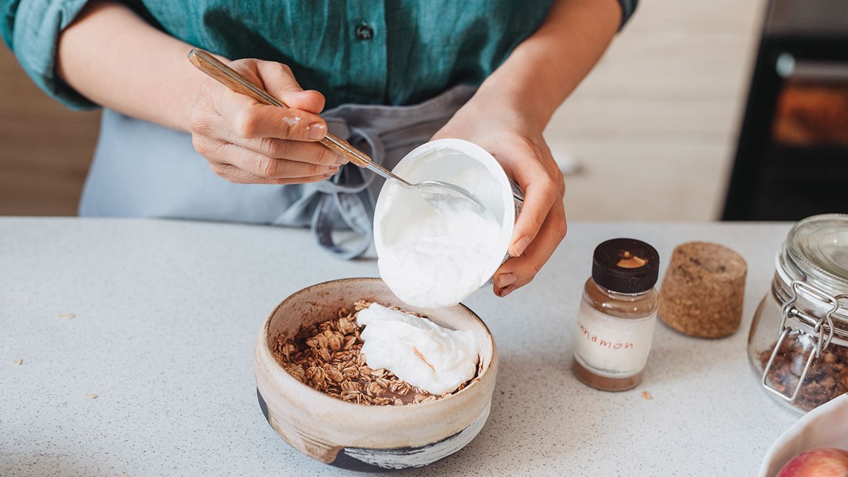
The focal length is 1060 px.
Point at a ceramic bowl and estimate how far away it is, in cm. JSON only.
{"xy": [360, 421], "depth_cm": 55.4}
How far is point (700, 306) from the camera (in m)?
0.710
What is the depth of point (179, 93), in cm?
72.2
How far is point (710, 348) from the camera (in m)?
0.716
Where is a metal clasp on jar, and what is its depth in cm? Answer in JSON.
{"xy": [803, 322], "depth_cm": 63.2}
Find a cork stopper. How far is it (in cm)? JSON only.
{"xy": [703, 290], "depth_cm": 70.5}
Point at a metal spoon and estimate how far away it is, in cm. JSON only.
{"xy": [328, 140], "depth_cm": 59.8}
